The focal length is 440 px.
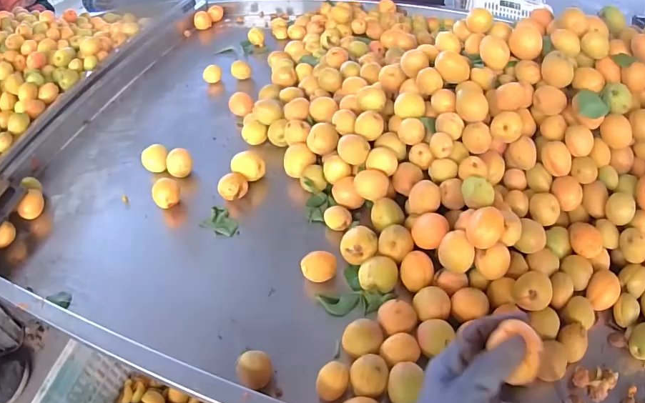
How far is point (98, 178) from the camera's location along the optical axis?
72.9 centimetres

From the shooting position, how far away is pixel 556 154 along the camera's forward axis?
53.6 cm

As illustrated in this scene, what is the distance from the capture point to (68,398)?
2.002 feet

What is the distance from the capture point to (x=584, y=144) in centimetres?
52.6

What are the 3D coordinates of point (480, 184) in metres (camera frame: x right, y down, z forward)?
(0.192, -0.025, 0.511)

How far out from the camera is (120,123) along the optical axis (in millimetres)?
867

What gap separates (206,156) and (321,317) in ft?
1.27

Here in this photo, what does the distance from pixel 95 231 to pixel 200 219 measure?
0.588 feet

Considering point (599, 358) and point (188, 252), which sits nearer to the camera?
point (599, 358)

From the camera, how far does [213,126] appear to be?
2.714 ft

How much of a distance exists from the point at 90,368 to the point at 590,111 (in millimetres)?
900

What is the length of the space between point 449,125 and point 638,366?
0.40 metres

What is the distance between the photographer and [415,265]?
501 mm

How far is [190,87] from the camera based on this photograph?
97.3 centimetres

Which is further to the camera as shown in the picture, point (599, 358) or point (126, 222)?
point (126, 222)

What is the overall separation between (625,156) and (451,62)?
0.29m

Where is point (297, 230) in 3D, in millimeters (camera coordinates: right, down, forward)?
(-35, 40, 606)

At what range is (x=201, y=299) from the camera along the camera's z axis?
1.735 feet

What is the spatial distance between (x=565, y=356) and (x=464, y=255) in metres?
0.17

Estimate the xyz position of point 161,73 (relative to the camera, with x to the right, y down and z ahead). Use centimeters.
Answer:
(-39.2, -33.6, 103.0)
